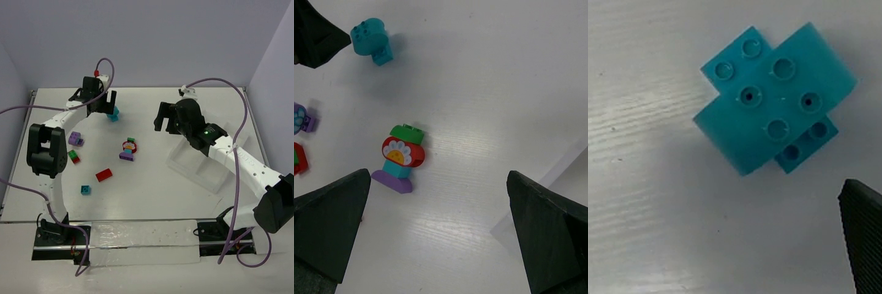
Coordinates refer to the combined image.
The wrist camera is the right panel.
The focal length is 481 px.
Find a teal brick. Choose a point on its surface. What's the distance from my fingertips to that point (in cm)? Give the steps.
Where the fingertips would meet: pixel (703, 187), depth ≈ 14.9 cm
Teal brick: pixel (777, 99), depth ≈ 18.1 cm
Ahead = object depth - fingertip depth = 18.1 - 14.9 = 3.2 cm
Right of the fingertips ≈ 2.7 cm
Down from the fingertips ≈ -2.9 cm
Straight-line distance = sqrt(ahead^2 + right^2 + down^2) = sqrt(3.2^2 + 2.7^2 + (-2.9)^2) = 5.1 cm
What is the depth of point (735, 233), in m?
0.24
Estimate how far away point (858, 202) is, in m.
0.13
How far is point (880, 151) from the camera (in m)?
0.24
